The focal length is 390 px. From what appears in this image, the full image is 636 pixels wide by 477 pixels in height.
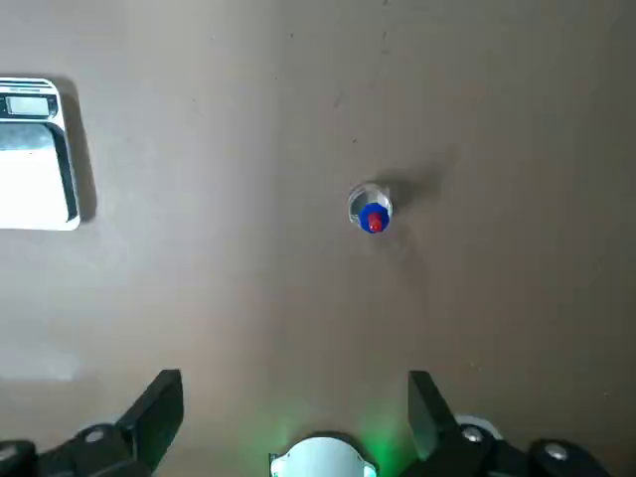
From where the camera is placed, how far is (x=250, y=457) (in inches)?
27.27

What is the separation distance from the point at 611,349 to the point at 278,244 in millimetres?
550

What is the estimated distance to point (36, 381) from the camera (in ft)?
2.16

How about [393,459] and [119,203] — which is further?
[393,459]

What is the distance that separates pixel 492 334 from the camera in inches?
23.79

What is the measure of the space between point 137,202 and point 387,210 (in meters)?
0.36

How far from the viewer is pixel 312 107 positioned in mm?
512

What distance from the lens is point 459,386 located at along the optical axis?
63.4 centimetres

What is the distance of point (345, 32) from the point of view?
1.588 ft

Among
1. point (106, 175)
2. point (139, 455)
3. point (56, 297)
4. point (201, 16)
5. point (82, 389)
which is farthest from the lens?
point (82, 389)

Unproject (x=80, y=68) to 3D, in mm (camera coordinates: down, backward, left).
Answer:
(-229, -506, 316)

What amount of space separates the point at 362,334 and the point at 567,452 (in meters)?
0.54

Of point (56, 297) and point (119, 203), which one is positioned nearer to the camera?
point (119, 203)

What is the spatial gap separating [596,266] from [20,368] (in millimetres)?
943

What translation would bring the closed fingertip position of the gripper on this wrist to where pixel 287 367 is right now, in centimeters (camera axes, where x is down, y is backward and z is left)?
(15.5, -47.8, 4.4)

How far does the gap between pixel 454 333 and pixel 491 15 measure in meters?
0.45

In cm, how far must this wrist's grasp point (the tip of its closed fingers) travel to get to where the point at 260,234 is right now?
42.3

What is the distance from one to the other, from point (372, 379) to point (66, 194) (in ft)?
1.76

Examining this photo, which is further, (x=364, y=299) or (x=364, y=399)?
(x=364, y=399)

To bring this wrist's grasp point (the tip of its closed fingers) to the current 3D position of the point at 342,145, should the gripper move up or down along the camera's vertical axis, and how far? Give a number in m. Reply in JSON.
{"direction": "up", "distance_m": 0.184}

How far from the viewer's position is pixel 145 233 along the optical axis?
0.57 metres

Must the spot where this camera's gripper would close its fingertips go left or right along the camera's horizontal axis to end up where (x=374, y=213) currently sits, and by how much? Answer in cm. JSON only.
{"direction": "right", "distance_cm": 7.1}

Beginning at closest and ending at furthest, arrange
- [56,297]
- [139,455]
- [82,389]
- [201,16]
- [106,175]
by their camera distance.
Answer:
[139,455] < [201,16] < [106,175] < [56,297] < [82,389]

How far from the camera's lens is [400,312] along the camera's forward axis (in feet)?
1.96

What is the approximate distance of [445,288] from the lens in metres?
0.58

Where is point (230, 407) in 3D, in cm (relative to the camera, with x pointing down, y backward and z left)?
(29.0, -66.2, 15.4)

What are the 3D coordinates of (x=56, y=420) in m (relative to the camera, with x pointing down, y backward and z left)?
(0.323, -0.683, 0.471)
